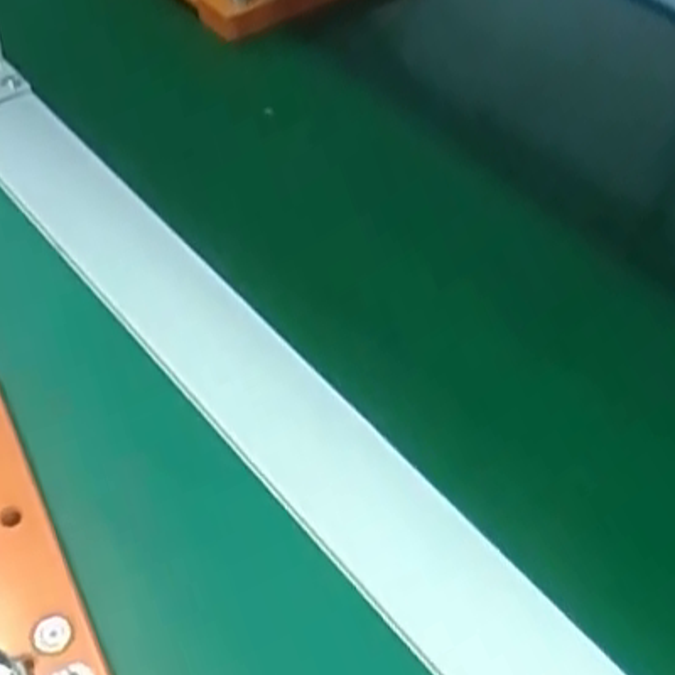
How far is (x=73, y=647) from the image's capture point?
269 millimetres

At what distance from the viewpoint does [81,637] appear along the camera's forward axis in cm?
27.2

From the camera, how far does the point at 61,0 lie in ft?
1.813

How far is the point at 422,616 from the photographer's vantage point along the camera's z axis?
1.037ft

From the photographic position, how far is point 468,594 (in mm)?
317

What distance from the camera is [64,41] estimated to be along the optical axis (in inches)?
24.05

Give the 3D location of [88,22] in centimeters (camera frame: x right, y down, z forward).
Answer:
(-15.0, -18.9, 60.6)

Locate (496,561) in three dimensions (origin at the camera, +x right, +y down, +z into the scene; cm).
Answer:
(4.8, 6.8, 31.9)

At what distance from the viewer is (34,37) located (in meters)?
0.577

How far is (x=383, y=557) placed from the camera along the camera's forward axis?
1.070 ft

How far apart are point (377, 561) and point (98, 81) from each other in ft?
1.559

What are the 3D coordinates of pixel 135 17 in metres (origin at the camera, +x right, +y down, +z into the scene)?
(-0.129, -0.204, 0.645)

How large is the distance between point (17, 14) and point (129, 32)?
5.49 inches

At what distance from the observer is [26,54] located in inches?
23.33

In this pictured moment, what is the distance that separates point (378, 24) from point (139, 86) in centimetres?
22.0
